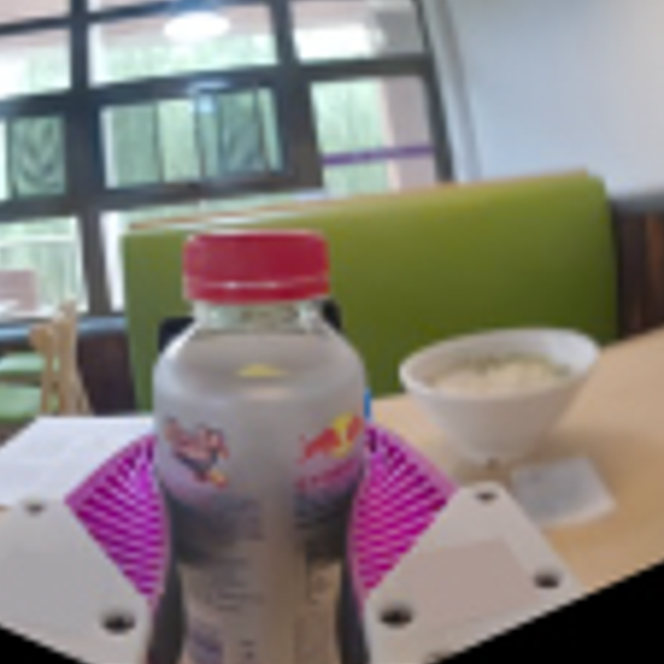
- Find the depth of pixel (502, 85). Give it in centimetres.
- 210.7cm.
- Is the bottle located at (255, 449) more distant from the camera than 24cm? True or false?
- False.
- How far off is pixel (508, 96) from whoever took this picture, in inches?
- 82.1in.
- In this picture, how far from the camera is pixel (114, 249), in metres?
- 2.727m.
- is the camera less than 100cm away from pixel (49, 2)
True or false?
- False.
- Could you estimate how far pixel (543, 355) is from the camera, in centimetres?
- 51.0cm.
